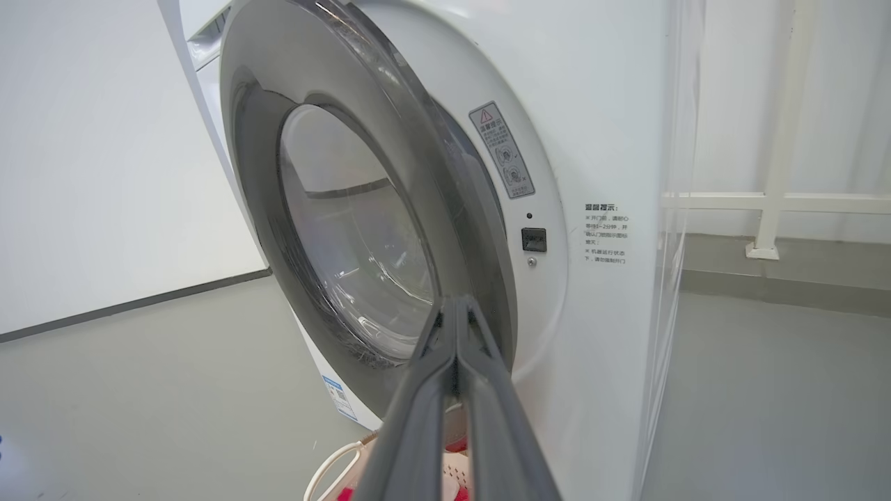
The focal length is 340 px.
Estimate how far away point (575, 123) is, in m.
0.24
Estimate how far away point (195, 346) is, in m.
1.34
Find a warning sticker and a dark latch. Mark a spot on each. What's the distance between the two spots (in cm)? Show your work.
Warning sticker: at (503, 150), depth ≈ 29.5 cm
Dark latch: at (534, 241), depth ≈ 31.7 cm
Gap in the image plane ≈ 8.2 cm
Depth gap = 31.7 - 29.5 = 2.2 cm
Straight-line distance = √(gap in the image plane² + depth gap²) = √(8.2² + 2.2²) = 8.5 cm
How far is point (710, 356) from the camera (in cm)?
78.5
